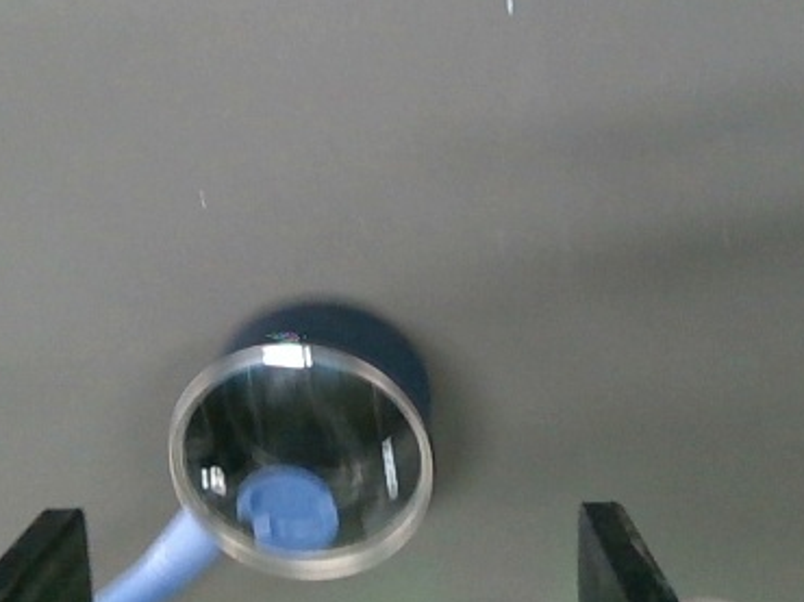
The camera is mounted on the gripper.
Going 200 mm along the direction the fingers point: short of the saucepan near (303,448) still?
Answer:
Yes.
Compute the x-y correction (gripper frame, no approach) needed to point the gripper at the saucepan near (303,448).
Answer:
Left 4.5 cm and down 10.2 cm.
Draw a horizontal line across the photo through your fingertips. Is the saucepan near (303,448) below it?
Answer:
No.
